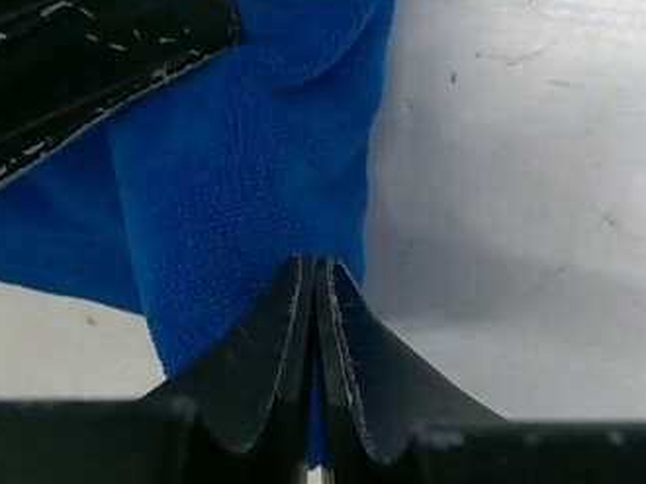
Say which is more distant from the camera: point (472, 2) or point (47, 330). Point (47, 330).
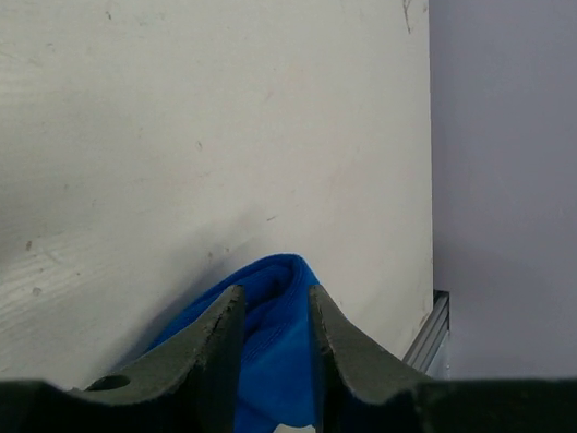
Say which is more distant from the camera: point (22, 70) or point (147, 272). Point (147, 272).
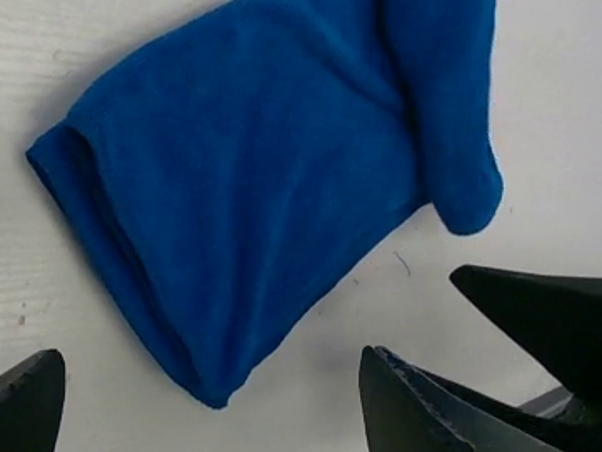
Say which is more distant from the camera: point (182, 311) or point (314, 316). Point (314, 316).
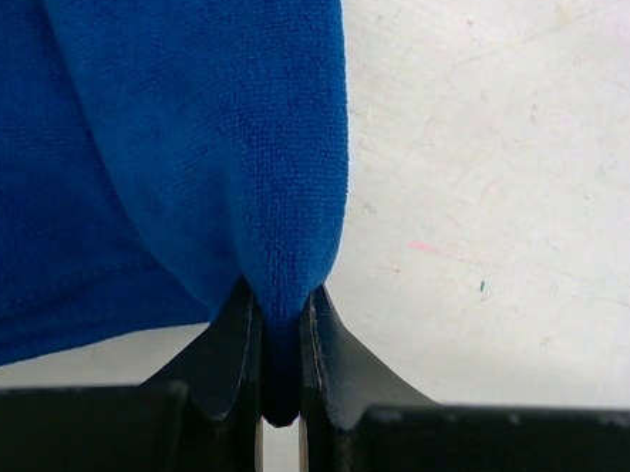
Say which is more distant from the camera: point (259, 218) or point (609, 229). Point (609, 229).
